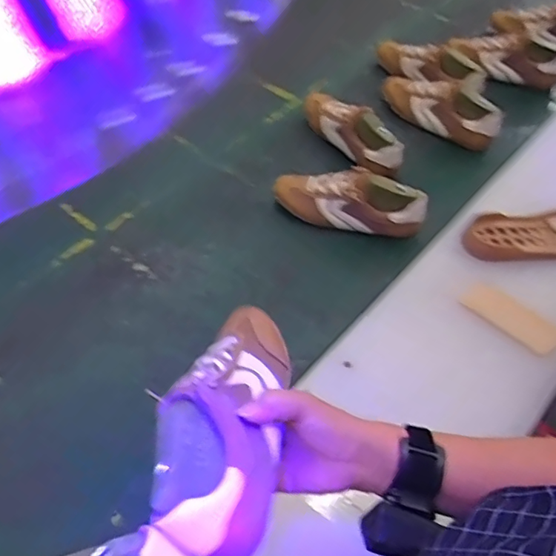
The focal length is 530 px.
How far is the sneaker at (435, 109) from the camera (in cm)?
104.9
